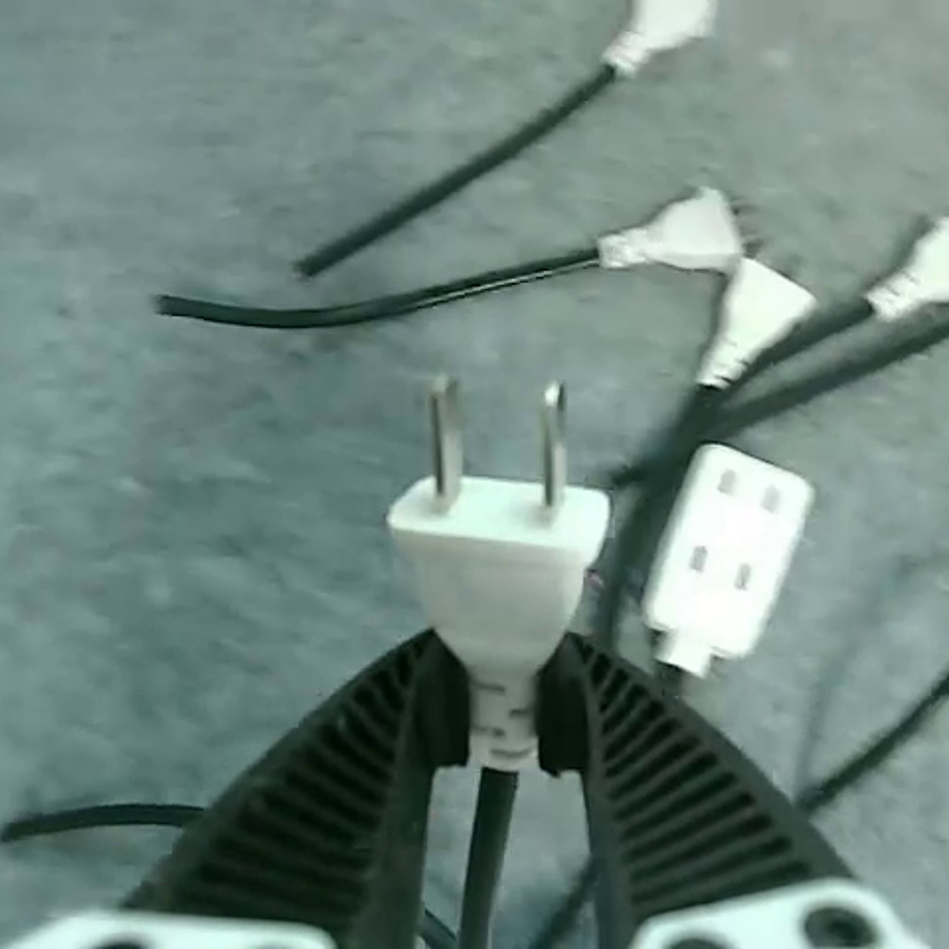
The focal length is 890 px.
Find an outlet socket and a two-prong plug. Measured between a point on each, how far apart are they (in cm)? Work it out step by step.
Outlet socket: pixel (724, 552), depth ≈ 22.5 cm
Two-prong plug: pixel (497, 542), depth ≈ 10.0 cm
Difference across the image ≈ 4.8 cm
Depth difference = 22.5 - 10.0 = 12.5 cm
Total distance = √(difference across the image² + depth difference²) = √(4.8² + 12.5²) = 13.4 cm
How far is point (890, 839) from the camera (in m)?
0.225
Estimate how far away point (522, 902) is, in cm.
21.4
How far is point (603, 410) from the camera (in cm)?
25.3
